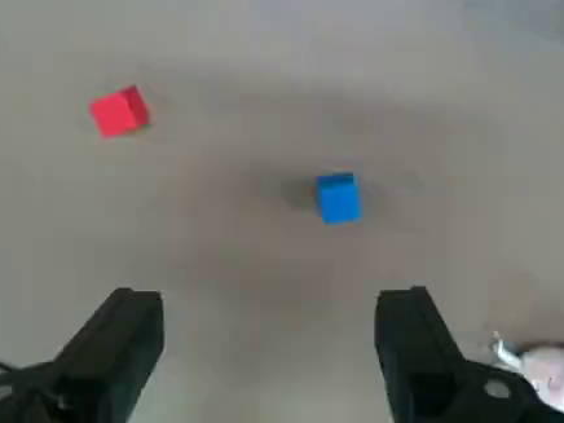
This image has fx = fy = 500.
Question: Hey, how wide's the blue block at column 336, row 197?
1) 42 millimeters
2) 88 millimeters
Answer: 1)

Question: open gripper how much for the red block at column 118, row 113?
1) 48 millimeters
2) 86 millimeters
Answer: 1)

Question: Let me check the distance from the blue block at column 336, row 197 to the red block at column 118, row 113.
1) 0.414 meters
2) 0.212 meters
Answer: 2)

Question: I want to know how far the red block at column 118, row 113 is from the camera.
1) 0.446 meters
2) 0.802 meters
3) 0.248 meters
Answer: 1)

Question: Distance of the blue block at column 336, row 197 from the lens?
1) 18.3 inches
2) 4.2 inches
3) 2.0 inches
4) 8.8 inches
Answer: 1)

